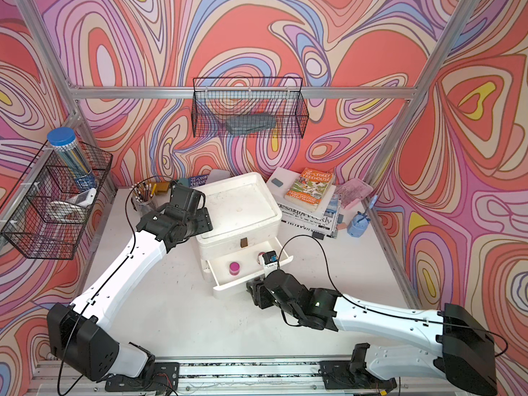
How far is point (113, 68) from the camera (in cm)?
86.6
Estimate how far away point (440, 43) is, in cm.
79.8
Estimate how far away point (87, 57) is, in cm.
83.8
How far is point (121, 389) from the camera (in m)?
0.727
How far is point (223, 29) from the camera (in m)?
0.796
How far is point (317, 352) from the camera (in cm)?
79.5
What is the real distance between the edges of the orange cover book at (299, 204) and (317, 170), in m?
0.196
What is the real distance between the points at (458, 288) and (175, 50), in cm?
111.0
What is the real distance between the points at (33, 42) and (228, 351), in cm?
107.1
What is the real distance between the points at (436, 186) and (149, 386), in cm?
105.2
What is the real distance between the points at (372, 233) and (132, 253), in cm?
96.0
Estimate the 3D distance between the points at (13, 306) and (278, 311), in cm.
75.5
